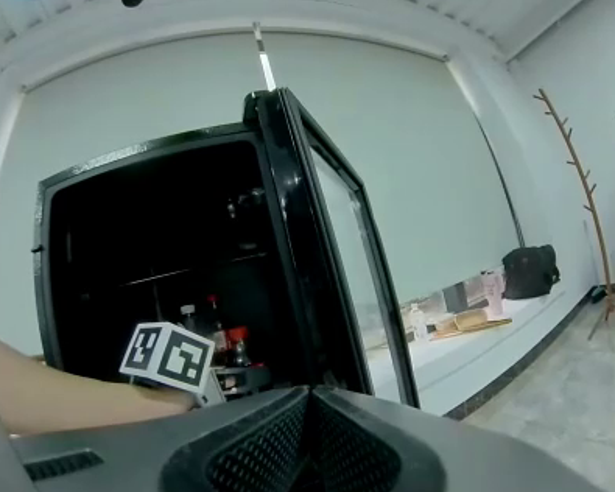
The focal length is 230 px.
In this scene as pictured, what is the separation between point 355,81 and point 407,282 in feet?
4.251

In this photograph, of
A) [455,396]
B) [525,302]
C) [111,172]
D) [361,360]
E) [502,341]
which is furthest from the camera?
[525,302]

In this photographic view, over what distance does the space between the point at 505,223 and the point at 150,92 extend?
246.5cm

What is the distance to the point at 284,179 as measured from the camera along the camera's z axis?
25.5 centimetres

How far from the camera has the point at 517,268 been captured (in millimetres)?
1201

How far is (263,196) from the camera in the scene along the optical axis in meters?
0.318

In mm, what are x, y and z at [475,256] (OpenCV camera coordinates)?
(1057, 48, 1289)

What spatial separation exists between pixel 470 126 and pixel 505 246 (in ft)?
3.298

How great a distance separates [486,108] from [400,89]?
857 millimetres

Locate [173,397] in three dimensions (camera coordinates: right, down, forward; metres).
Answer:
(-0.145, 0.159, 0.202)

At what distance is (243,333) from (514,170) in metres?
2.193

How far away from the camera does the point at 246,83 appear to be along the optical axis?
46.88 inches

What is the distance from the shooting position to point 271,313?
54.8 cm

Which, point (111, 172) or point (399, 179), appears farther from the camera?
point (399, 179)

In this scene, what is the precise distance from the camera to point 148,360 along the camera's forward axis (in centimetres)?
19.9

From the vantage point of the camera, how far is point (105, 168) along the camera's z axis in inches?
10.34

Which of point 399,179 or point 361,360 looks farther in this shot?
point 399,179

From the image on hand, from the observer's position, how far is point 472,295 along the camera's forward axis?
125.3cm

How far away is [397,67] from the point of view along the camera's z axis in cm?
152.9

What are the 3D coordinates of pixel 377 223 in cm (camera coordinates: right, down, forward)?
(35.1, -11.6, 115.4)

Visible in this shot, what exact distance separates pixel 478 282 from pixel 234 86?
1.865 metres

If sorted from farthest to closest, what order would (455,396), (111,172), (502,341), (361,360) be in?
(502,341) → (455,396) → (111,172) → (361,360)

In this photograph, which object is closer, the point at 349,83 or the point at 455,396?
the point at 455,396
